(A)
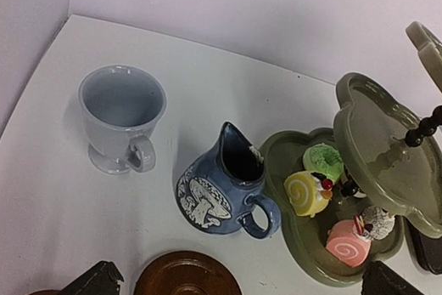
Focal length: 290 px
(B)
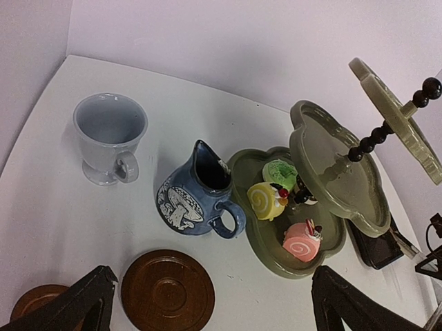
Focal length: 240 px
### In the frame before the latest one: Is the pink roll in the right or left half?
right

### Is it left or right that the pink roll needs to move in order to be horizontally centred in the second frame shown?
left

